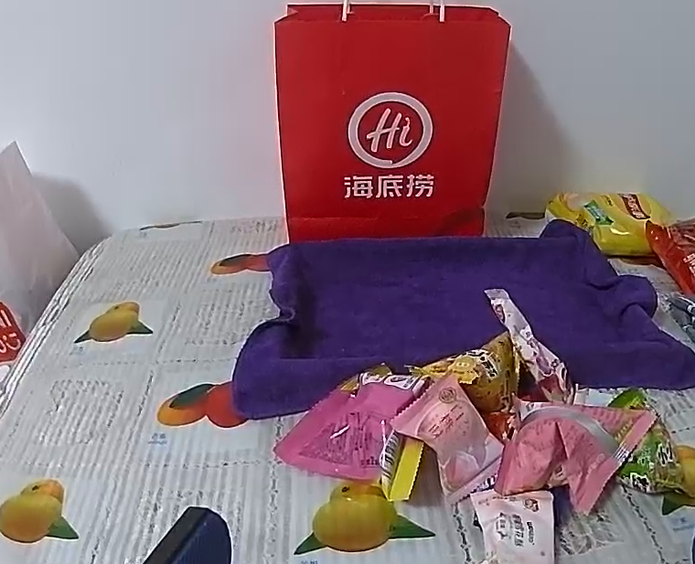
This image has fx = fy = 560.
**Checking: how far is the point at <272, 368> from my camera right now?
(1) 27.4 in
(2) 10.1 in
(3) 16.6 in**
(3) 16.6 in

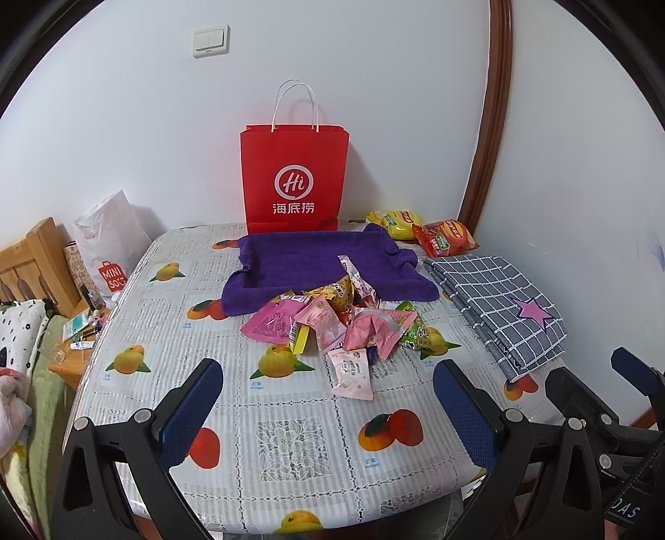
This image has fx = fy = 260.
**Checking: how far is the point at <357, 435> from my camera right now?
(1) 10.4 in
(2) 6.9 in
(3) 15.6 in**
(1) 10.4 in

